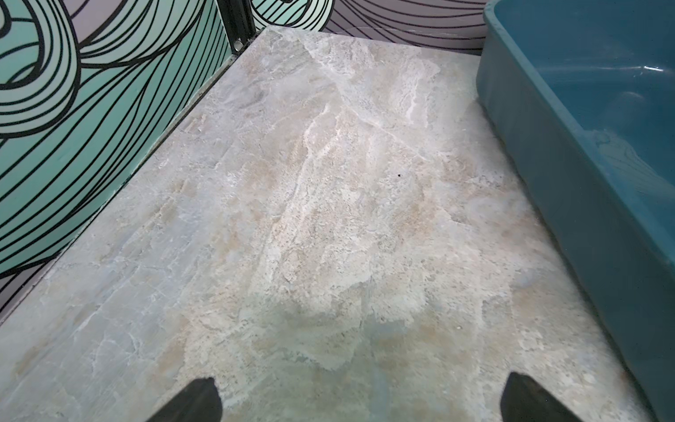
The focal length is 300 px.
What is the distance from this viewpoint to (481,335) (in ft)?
0.54

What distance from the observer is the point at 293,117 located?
0.30 m

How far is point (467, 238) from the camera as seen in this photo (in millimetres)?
201

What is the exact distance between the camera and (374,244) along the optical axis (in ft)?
0.67

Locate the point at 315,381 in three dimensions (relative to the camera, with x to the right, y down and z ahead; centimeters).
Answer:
(-1.1, 8.6, 15.9)

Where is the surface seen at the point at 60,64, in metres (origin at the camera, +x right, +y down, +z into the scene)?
(-0.226, -0.112, 0.266)

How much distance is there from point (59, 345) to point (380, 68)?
0.35m

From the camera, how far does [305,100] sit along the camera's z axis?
31.1 cm

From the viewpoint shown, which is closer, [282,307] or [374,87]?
[282,307]

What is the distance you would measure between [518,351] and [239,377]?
0.508 ft

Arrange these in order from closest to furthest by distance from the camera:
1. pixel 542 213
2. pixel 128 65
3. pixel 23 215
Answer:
pixel 542 213 < pixel 23 215 < pixel 128 65

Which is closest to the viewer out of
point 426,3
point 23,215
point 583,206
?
point 583,206

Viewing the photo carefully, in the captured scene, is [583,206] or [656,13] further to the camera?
[656,13]

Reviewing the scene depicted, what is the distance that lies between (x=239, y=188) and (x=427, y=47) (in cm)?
29.2

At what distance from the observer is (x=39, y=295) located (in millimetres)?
206

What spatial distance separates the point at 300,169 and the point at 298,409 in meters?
0.16

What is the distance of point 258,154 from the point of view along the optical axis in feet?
0.88

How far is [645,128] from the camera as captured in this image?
24.9 cm

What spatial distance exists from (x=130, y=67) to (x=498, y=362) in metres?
0.40

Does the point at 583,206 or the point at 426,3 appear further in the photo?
the point at 426,3

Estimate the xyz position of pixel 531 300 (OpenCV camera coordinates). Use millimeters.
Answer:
(120, 52, 173)

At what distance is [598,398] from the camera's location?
0.14 meters

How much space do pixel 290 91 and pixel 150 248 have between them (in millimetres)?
195
